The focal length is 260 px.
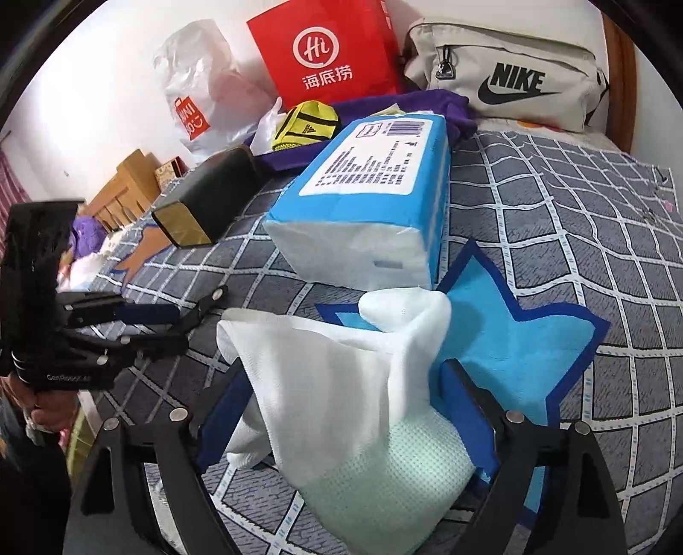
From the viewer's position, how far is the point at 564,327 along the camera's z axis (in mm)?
96

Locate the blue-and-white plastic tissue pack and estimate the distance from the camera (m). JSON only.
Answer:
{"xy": [366, 205], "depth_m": 0.118}

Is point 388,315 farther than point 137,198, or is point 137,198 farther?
point 137,198

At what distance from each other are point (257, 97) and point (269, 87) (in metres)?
0.064

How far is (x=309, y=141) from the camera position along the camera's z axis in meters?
0.294

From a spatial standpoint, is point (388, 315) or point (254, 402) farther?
point (388, 315)

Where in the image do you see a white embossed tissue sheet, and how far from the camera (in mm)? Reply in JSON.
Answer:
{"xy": [341, 384], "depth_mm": 99}

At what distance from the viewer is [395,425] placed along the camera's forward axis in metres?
0.092

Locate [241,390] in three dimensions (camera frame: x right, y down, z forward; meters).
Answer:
(-0.041, 0.039, 0.092)

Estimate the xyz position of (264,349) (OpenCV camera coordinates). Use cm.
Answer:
(-3.2, 2.3, 9.6)

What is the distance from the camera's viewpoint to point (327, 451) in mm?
86

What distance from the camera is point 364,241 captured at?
0.400 ft

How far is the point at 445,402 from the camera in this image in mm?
101

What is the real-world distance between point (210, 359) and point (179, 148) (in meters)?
0.895

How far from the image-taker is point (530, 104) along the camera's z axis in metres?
0.247

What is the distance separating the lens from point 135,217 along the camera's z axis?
3.169 ft

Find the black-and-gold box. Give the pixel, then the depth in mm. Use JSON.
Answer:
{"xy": [205, 200], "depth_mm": 226}

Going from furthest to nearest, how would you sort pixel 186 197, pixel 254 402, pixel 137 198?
pixel 137 198
pixel 186 197
pixel 254 402

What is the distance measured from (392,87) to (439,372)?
17.45 inches

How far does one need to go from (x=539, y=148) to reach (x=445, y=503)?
13.81 inches

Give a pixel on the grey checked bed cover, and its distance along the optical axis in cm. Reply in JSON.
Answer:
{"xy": [555, 205], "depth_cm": 14.2}
